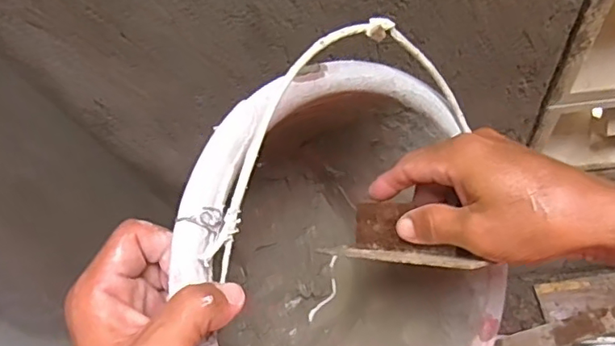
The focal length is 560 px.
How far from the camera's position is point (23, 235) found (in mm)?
549

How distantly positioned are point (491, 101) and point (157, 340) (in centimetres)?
48.7

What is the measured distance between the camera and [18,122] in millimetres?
548

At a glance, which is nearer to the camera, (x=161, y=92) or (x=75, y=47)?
(x=75, y=47)

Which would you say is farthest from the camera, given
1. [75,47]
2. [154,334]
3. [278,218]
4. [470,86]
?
[470,86]

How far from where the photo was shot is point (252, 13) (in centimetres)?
48.9

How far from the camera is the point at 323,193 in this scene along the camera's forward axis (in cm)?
49.3

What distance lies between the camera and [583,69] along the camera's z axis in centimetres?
59.0

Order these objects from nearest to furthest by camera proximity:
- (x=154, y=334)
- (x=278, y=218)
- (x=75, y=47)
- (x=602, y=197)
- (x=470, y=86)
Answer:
1. (x=154, y=334)
2. (x=602, y=197)
3. (x=278, y=218)
4. (x=75, y=47)
5. (x=470, y=86)

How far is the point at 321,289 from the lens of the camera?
0.49 m

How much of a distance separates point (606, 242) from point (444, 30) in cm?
29.2

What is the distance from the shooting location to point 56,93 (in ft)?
1.91

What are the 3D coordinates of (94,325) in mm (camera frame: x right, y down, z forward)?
(-94, 69, 252)

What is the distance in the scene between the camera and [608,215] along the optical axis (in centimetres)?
26.9

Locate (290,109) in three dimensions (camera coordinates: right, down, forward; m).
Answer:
(-0.009, -0.035, 0.320)

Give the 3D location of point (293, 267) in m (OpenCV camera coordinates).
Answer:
(-0.011, 0.083, 0.483)

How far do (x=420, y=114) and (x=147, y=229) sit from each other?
0.647ft

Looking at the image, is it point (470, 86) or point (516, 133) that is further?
point (516, 133)

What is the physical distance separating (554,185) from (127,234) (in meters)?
0.21

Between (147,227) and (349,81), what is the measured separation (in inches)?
5.71

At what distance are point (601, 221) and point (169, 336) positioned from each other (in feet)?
0.70

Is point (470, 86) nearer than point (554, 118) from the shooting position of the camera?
Yes

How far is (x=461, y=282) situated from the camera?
41.7cm
